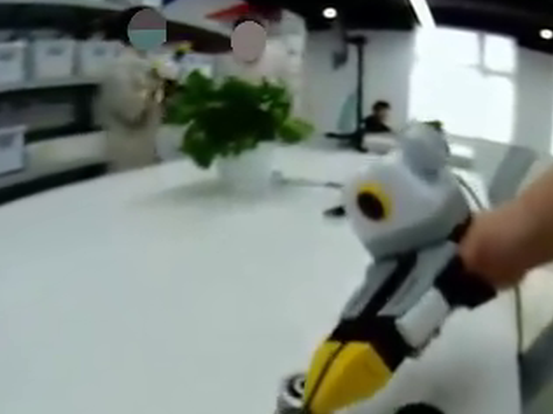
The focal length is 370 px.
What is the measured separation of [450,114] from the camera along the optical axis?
13.765 ft

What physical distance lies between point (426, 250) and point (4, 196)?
2571mm

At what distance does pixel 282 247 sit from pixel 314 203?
0.28m

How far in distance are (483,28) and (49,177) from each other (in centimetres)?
504.5

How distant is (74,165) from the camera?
2267mm

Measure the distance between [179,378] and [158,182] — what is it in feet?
2.81

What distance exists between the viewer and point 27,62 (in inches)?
68.25

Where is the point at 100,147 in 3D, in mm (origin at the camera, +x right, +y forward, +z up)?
(-1253, 2477, 476)

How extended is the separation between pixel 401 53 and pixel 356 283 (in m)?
4.75

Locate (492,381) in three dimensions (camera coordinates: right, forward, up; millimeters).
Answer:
(193, 259, -142)

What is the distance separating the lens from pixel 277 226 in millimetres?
645

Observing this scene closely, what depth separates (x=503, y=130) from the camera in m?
3.97

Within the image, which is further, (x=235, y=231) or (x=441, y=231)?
(x=235, y=231)

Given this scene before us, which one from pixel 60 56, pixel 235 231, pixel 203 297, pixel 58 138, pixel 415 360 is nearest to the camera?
pixel 415 360

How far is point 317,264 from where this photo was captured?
0.49 meters

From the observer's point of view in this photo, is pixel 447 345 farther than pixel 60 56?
No

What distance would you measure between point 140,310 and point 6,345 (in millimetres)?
151

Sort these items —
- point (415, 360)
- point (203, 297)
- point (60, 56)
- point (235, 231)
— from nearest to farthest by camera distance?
point (415, 360)
point (203, 297)
point (235, 231)
point (60, 56)

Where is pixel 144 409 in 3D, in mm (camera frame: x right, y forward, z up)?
(-95, 224, -142)

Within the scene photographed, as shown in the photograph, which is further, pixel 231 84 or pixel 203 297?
pixel 231 84

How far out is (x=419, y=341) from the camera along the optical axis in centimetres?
18.5

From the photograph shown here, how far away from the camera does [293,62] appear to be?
434.2 centimetres

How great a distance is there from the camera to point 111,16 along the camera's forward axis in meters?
2.25
